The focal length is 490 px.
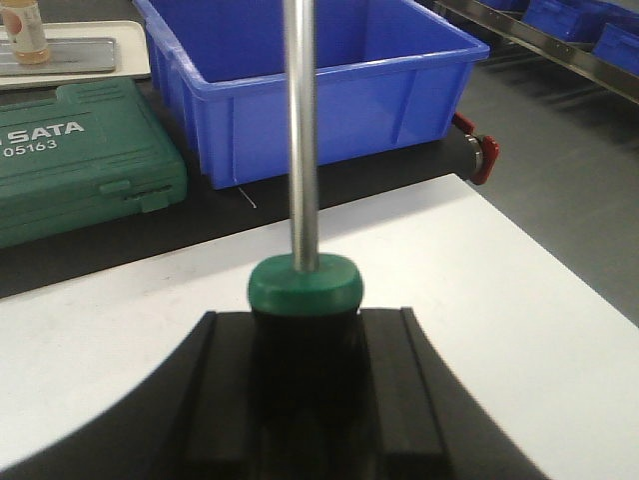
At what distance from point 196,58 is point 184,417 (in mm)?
907

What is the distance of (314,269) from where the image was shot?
11.1cm

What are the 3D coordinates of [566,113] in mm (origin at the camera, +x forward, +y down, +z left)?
(2535, -536, -1314)

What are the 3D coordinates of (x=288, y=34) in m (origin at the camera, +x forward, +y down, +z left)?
(0.109, -0.041, 0.005)

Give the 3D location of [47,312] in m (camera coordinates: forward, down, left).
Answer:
(0.583, 0.110, 0.306)

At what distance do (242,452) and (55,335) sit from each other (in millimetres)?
575

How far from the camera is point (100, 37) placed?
1.029 m

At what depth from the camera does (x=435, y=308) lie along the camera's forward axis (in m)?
0.644

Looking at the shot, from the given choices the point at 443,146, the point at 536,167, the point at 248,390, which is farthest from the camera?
the point at 536,167

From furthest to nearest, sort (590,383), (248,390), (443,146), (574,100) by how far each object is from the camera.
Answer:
1. (574,100)
2. (443,146)
3. (590,383)
4. (248,390)

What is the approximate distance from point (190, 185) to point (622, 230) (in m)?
1.800

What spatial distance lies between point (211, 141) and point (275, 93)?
0.106 m

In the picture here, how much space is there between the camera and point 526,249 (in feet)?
2.438

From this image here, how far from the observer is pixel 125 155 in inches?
25.18

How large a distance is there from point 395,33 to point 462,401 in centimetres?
94.2

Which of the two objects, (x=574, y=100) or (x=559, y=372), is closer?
(x=559, y=372)

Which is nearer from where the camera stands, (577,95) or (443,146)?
(443,146)

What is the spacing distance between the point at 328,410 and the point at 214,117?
57.2 cm

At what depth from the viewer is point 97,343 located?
22.05 inches

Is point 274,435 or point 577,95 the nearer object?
point 274,435

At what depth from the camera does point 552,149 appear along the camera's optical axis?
7.440ft

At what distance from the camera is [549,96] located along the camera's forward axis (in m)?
2.667

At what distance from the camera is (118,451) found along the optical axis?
6.5 centimetres
